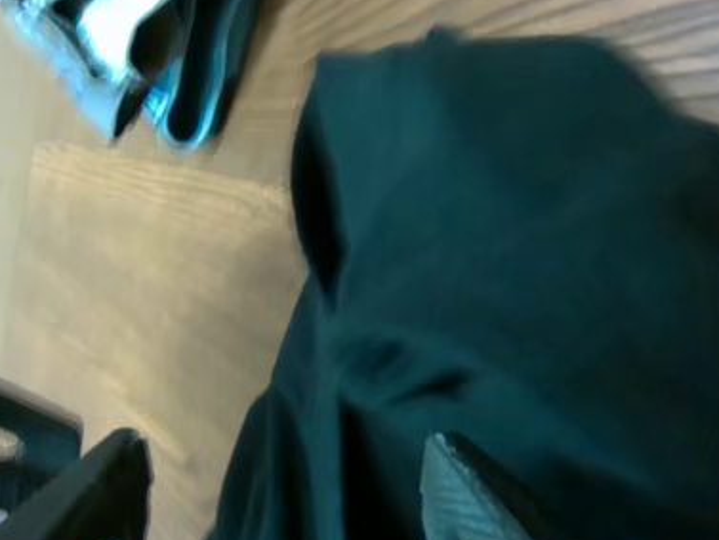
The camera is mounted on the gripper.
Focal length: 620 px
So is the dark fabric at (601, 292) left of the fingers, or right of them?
right

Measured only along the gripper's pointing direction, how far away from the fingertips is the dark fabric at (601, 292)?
approximately 4.3 cm

